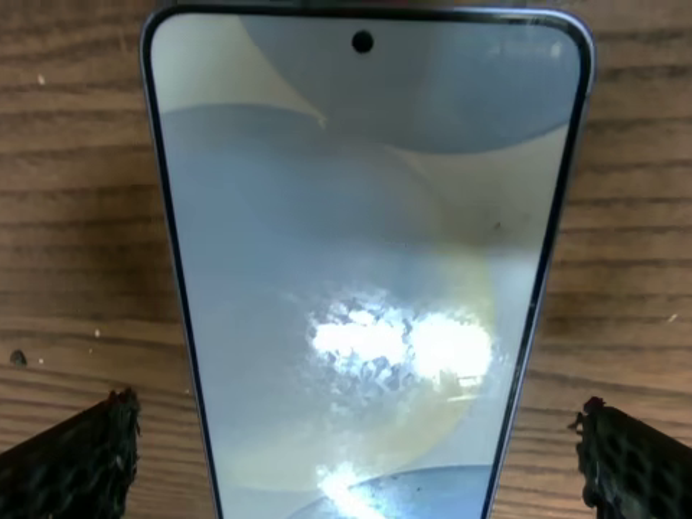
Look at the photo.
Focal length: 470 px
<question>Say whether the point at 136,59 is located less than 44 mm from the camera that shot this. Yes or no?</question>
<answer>no</answer>
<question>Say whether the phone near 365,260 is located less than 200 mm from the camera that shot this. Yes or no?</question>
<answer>yes</answer>
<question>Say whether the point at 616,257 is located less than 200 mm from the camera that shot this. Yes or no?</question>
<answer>yes</answer>
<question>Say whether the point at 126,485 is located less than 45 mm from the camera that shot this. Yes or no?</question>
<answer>no</answer>
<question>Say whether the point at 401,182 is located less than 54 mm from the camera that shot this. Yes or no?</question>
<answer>no</answer>
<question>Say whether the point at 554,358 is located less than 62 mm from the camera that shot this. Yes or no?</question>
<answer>no</answer>
